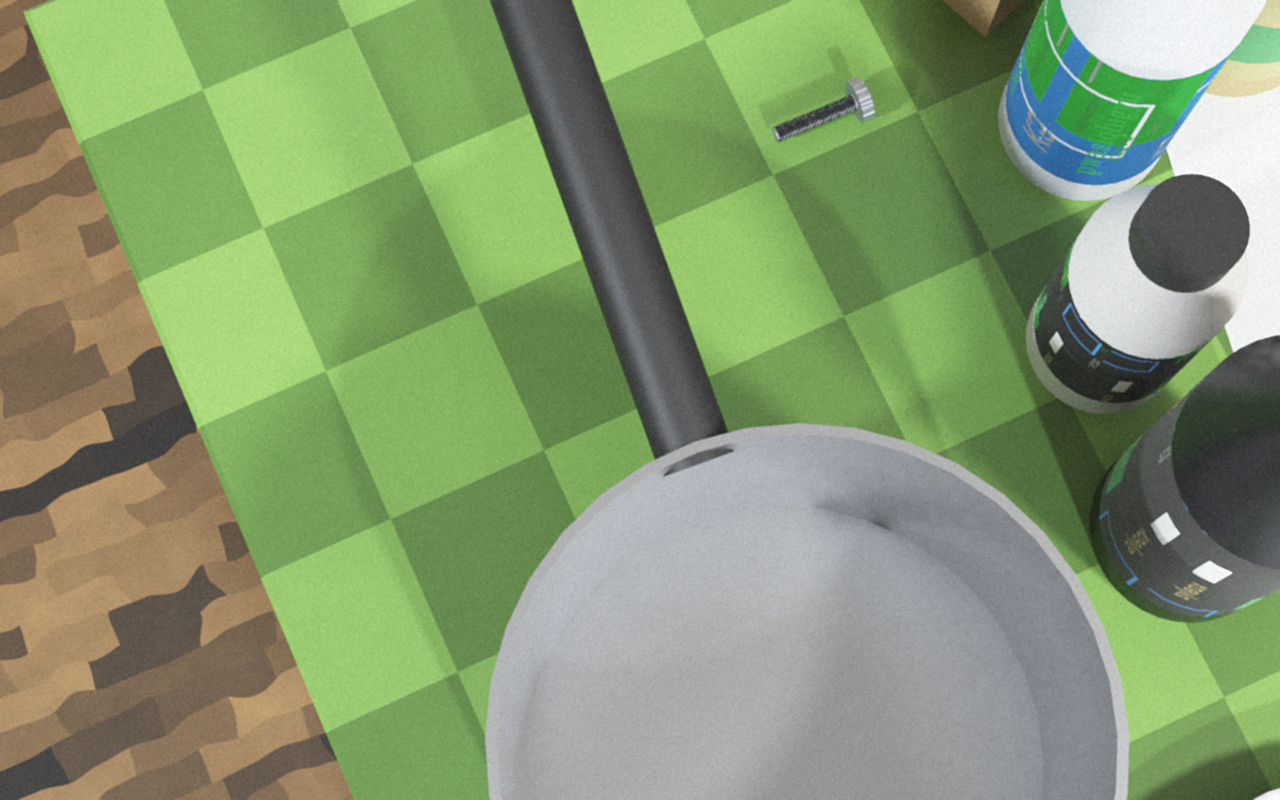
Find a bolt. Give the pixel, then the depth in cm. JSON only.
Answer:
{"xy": [830, 112], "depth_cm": 68.1}

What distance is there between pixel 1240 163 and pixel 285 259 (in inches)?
12.44

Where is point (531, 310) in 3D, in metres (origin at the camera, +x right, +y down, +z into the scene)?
(-0.035, -0.029, 0.675)

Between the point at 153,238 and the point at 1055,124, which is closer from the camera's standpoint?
the point at 1055,124

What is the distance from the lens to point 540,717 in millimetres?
640

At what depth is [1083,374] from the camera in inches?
24.98

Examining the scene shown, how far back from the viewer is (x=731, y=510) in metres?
0.655

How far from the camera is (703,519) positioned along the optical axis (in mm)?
655

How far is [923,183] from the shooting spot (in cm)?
68.5

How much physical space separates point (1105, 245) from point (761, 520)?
0.142 meters

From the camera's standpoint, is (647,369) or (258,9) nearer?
(647,369)

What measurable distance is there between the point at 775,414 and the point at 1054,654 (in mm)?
122

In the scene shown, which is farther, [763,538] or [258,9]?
[258,9]

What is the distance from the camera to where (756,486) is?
2.055ft

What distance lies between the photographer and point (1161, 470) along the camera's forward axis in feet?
1.859

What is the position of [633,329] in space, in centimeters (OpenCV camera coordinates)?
(-0.2, -1.9, 57.0)

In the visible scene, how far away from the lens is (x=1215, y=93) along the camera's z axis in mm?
691

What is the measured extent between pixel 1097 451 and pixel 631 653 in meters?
0.162
